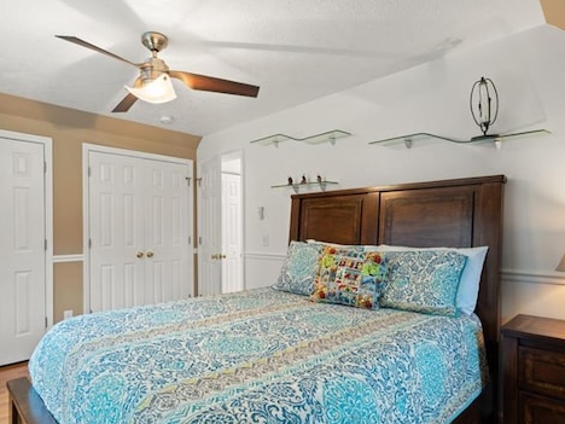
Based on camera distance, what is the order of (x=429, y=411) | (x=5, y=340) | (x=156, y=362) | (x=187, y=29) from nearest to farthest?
(x=156, y=362) → (x=429, y=411) → (x=187, y=29) → (x=5, y=340)

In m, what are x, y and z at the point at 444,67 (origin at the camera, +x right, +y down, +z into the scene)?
(1.16, -1.05, 2.72)

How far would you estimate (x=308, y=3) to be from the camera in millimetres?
1994

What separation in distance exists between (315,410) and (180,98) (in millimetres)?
3009

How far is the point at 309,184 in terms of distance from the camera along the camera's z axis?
3.43m

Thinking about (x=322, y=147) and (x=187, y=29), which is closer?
(x=187, y=29)

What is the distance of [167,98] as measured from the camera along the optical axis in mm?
2285

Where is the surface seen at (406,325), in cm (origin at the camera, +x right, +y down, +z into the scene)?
(59, 56, 177)

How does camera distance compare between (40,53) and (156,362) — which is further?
(40,53)

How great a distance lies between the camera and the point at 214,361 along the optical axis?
125 centimetres

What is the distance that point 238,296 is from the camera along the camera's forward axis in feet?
8.11

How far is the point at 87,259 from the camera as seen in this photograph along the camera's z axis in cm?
360

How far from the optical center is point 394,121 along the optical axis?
2963 millimetres

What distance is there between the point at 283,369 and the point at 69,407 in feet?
2.75

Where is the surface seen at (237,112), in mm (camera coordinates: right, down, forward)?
(-495, -1048, 3755)

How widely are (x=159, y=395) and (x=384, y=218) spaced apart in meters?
2.20

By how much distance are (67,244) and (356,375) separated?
11.0 feet

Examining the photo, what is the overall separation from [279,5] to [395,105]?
1.35 meters

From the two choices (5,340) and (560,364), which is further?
(5,340)

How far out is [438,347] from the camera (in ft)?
5.56

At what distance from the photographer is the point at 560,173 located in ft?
7.46

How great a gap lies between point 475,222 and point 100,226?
11.4 ft

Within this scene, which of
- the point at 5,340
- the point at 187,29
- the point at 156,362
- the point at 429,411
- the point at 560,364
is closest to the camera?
the point at 156,362
